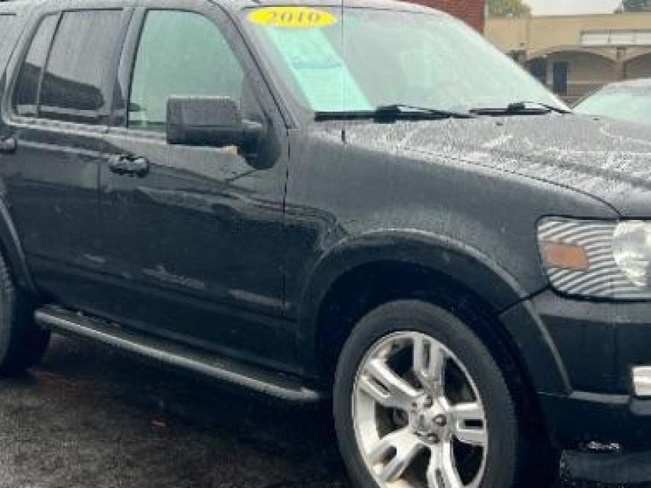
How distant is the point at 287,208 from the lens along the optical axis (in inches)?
159

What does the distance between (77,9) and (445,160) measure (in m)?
2.41

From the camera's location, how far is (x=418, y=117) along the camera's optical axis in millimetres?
4280

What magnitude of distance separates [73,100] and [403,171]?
2044 millimetres

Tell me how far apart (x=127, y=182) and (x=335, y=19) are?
112 cm

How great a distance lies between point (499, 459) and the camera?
135 inches

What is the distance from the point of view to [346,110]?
166 inches

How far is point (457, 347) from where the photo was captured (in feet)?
11.5

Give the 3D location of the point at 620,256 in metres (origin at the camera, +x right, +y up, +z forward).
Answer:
(0.88, -0.04, 3.25)

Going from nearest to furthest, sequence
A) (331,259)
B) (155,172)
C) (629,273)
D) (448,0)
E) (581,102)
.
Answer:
(629,273) → (331,259) → (155,172) → (581,102) → (448,0)

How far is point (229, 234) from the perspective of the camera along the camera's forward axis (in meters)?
4.27

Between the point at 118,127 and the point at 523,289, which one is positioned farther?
the point at 118,127

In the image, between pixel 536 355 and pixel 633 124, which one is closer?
pixel 536 355

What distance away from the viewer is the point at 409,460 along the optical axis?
3.79 m

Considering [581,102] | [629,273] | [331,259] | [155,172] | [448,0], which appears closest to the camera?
[629,273]

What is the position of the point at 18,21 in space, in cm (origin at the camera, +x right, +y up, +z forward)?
(-153, 112, 566)

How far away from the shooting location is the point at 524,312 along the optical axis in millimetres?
3323

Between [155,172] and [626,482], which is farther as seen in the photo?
[155,172]

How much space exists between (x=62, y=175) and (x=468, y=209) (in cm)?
229

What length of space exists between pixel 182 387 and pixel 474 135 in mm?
2346

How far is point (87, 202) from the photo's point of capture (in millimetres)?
4945

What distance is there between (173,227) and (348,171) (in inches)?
37.3

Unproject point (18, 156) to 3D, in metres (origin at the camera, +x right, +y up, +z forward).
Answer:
(-1.45, 0.41, 5.36)
